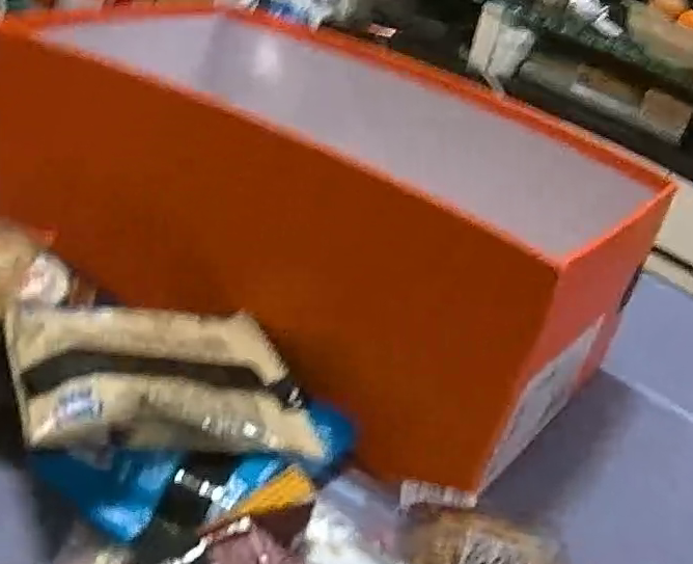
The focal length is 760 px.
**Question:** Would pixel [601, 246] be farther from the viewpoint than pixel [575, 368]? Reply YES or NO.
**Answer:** NO.

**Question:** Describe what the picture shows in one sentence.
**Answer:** An open orange box with a pale interior stands on a grey-blue surface, with a pile of packets in tan, blue and other colours in front of it and a cluttered background behind.

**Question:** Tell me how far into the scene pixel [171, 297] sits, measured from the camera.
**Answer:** 29.5 cm.

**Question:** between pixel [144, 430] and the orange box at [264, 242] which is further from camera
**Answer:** The orange box at [264, 242].

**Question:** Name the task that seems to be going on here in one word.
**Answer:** Packing

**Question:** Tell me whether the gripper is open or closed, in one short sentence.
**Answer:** The gripper can't be seen in this photo, so its state can't be told.

